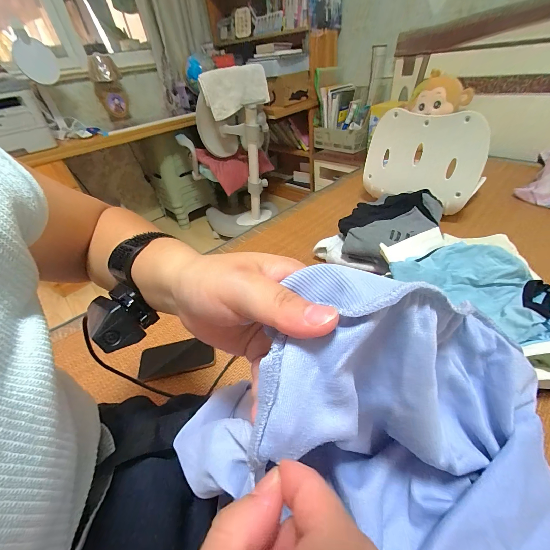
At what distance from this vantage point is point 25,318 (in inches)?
6.63

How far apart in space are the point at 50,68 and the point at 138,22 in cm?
101.7

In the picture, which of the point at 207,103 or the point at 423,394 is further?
the point at 207,103

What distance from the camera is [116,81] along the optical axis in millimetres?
1589

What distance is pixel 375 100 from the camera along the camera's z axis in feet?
5.26

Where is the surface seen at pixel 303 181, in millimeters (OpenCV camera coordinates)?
(229, -760, 2141)

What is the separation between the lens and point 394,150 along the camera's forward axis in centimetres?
87.8

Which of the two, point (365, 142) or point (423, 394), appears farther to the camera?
point (365, 142)

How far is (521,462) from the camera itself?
186 millimetres

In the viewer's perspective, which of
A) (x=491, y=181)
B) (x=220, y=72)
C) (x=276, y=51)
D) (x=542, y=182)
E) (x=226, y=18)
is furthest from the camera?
(x=226, y=18)

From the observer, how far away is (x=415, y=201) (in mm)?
742

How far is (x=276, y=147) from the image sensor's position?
2077 millimetres

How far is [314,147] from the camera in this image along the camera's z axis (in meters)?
1.78

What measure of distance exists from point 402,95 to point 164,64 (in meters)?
1.55

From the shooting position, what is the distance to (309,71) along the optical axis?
1.50m

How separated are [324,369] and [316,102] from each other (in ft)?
6.14

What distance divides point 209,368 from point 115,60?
196.6cm

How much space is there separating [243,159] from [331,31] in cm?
81.2

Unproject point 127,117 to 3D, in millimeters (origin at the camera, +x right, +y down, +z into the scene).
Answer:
(-969, -1038, 1737)

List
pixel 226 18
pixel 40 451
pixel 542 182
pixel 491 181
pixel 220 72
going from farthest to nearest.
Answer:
pixel 226 18
pixel 220 72
pixel 491 181
pixel 542 182
pixel 40 451

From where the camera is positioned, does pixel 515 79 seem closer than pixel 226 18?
Yes

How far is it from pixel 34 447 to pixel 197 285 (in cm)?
11.7

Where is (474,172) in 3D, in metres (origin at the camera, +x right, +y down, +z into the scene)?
(0.571, -0.293, 0.754)
